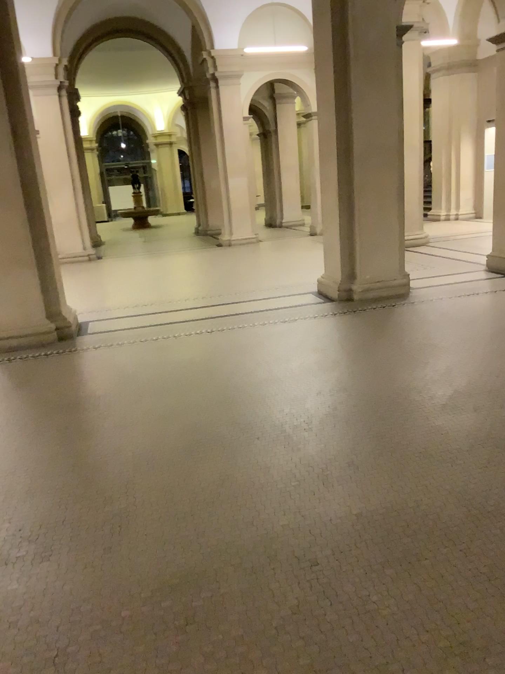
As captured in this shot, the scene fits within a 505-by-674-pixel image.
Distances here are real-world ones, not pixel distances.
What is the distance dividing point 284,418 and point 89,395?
175 cm

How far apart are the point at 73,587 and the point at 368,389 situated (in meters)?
2.55

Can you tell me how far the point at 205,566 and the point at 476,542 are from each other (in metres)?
1.17

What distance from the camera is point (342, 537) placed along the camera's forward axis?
8.28ft

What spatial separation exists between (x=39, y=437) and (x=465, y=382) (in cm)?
310

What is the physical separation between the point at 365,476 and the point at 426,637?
1.11 m

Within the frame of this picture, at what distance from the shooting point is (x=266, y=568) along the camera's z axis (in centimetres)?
235

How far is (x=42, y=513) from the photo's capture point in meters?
2.93

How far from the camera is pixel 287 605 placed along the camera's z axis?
2.14 metres

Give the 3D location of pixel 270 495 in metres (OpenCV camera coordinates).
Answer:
(0.10, 0.86, 2.92)

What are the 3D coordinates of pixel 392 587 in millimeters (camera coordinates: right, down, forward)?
(550, 1007, 2189)

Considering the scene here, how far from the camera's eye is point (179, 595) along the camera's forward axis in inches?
88.3

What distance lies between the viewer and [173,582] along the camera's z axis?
232 centimetres

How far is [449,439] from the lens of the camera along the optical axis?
333cm

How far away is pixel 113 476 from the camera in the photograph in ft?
10.6

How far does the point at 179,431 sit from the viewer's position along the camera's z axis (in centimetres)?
379

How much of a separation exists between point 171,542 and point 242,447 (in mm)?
980

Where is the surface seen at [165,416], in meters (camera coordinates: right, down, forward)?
(-0.63, 0.63, 4.08)
